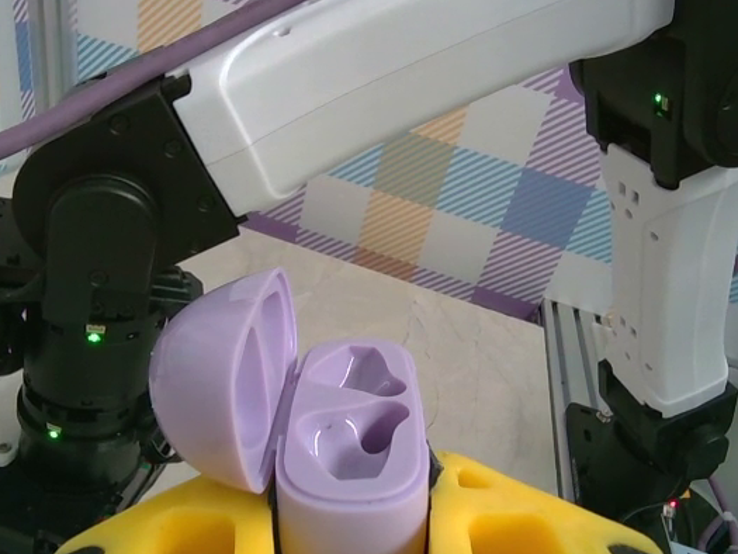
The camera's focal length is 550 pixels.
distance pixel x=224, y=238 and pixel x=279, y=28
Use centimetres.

Approx. 7.4 centimetres.

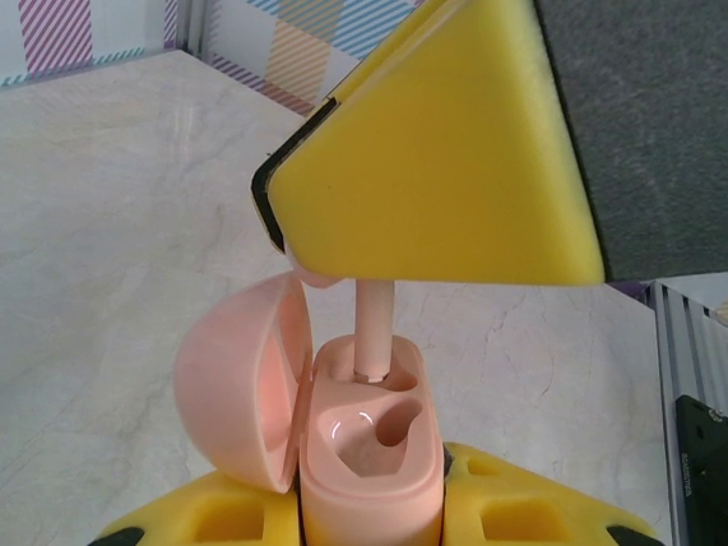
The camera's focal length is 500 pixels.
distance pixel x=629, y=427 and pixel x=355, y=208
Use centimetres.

Approx. 46.4 centimetres.

